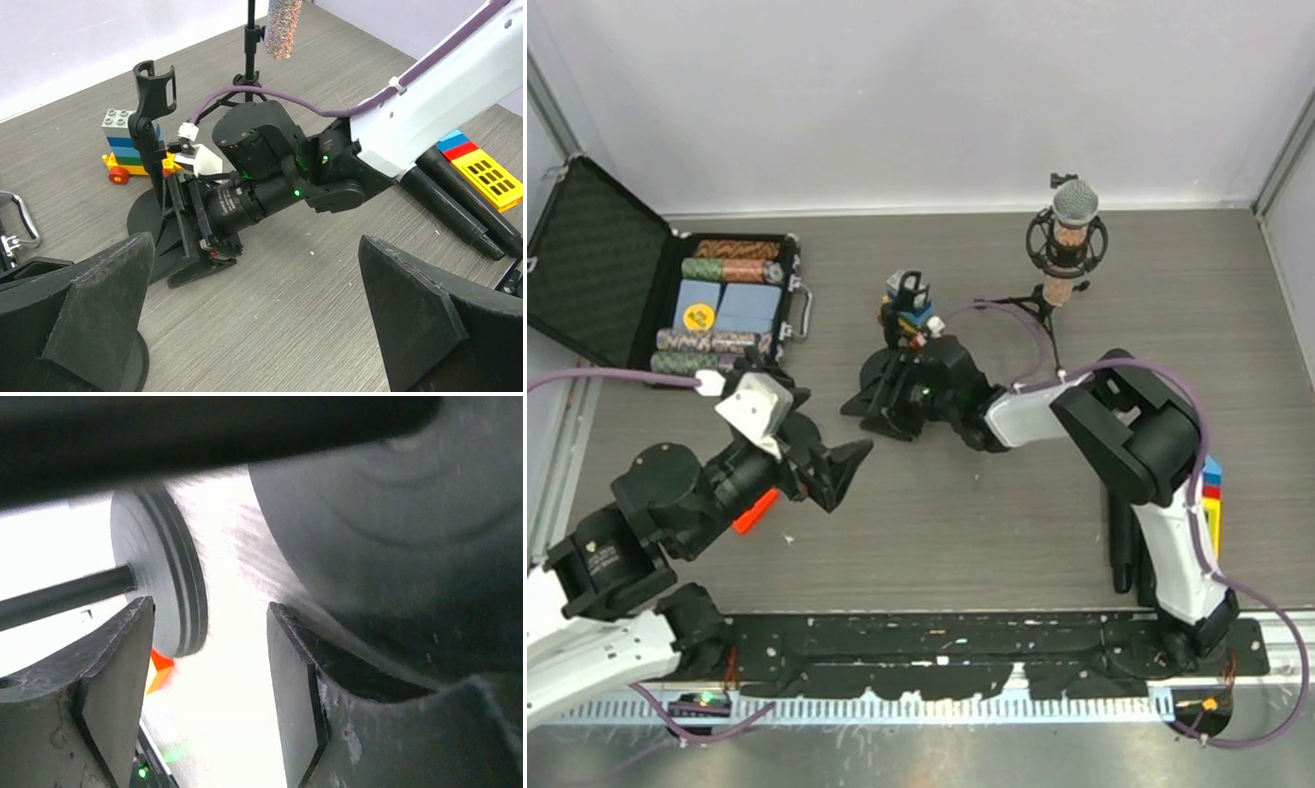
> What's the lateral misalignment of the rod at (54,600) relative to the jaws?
3.3 in left
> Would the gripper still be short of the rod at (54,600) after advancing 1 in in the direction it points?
Yes
